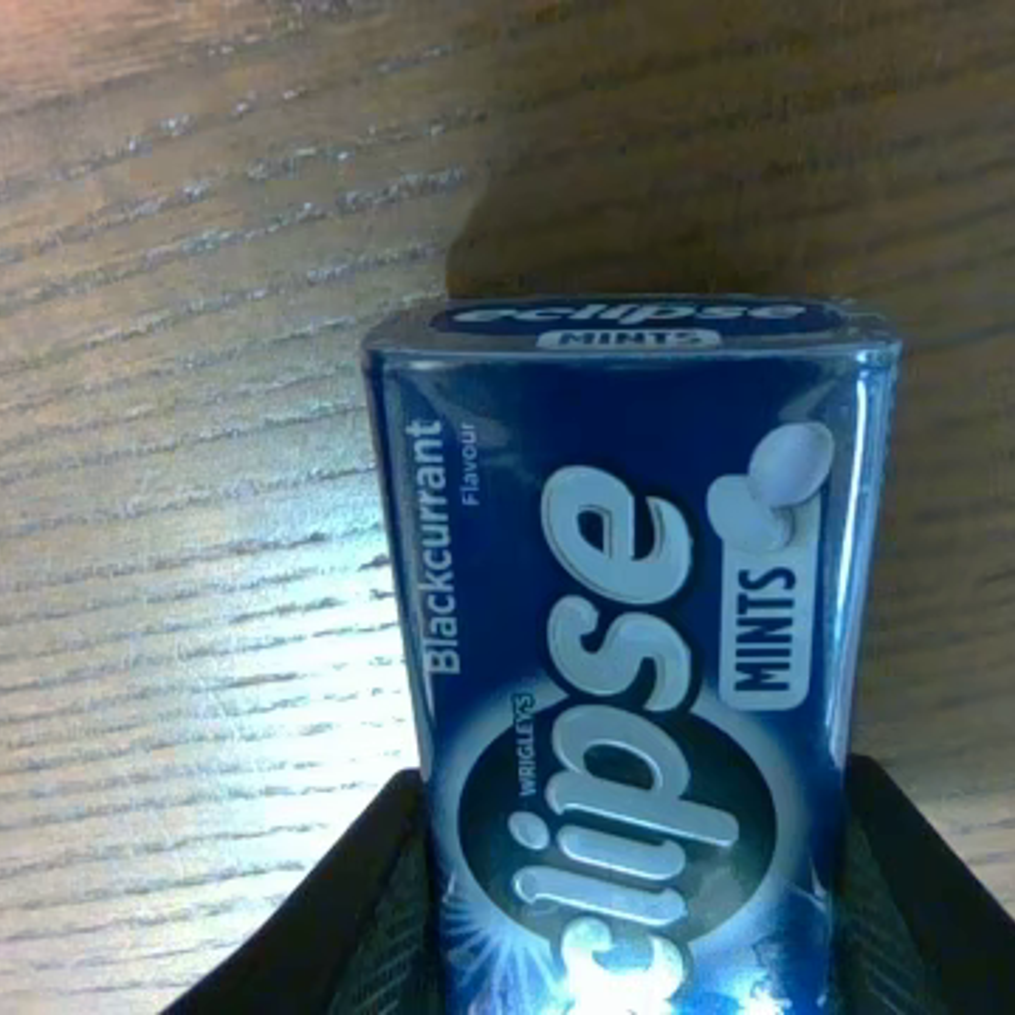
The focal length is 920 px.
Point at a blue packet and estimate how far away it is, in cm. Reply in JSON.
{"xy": [630, 438], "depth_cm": 6.2}
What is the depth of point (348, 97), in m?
0.080
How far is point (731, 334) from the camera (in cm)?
6.5
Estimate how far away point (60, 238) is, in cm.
8.6
